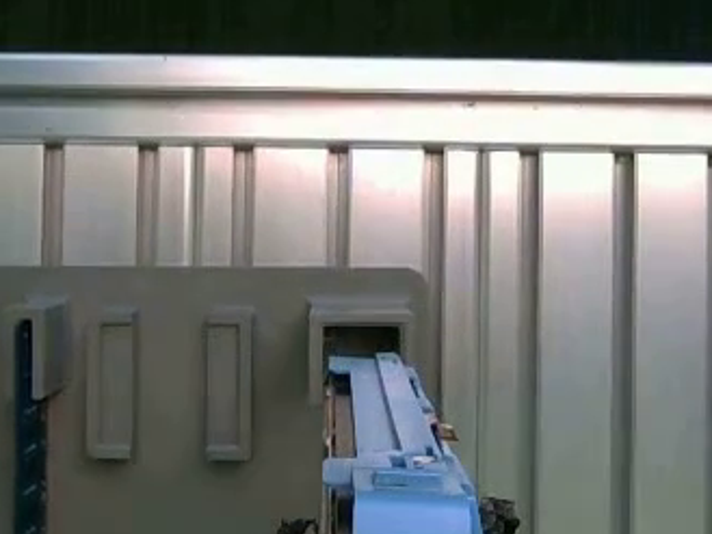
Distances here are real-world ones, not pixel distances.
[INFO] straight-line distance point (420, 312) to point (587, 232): 3 in
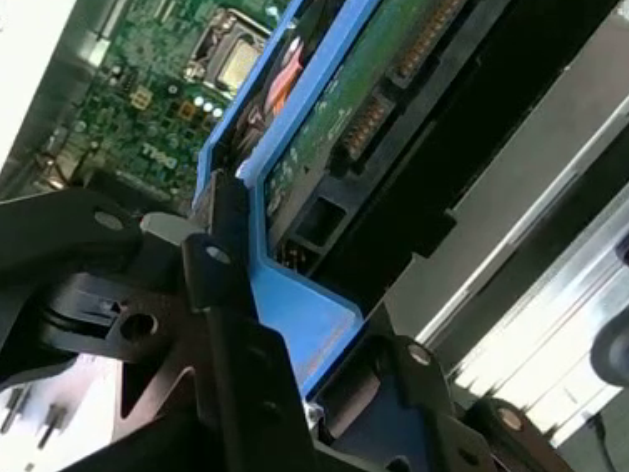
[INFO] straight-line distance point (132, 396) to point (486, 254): 11 in
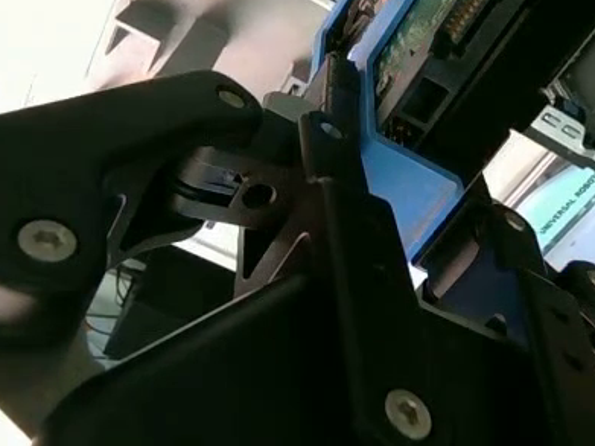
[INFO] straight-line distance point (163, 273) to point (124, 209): 54 in
